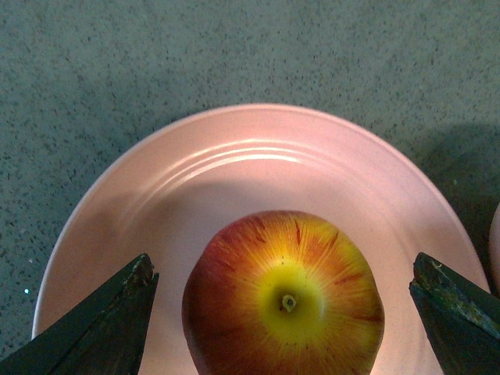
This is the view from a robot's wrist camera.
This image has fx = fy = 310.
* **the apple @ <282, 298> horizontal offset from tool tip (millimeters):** right: 1
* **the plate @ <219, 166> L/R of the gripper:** left
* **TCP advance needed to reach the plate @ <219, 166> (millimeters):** 82
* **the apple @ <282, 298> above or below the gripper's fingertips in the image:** below
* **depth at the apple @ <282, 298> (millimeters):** 94
